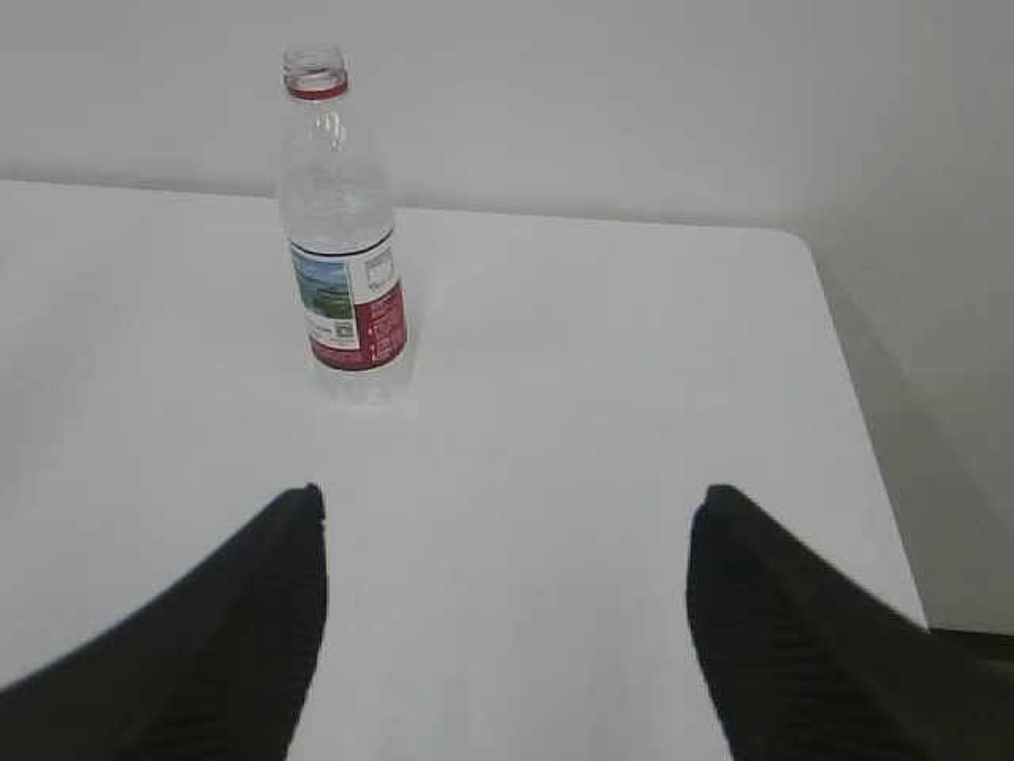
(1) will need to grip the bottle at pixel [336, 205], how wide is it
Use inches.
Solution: approximately 2.4 in
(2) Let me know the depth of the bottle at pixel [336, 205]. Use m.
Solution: approximately 0.422 m
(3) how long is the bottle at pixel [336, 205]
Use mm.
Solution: approximately 221 mm
